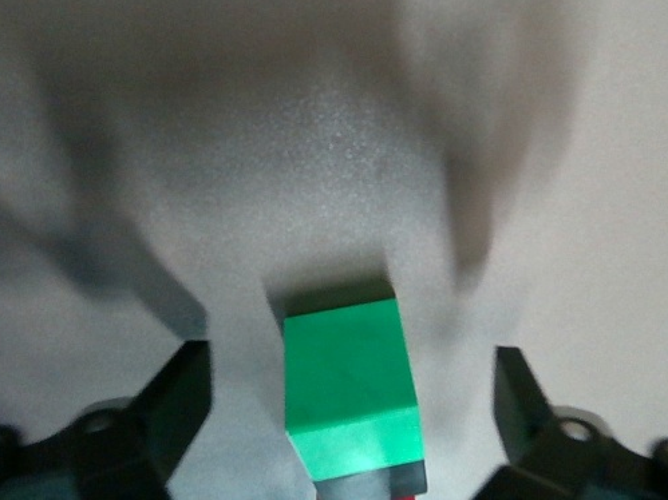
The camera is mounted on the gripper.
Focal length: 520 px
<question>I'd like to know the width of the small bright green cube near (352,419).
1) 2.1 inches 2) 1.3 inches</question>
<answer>2) 1.3 inches</answer>
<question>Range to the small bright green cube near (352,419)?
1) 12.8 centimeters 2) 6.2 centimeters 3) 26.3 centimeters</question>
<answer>1) 12.8 centimeters</answer>
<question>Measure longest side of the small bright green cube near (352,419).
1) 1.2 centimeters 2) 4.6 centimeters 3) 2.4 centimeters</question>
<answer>2) 4.6 centimeters</answer>
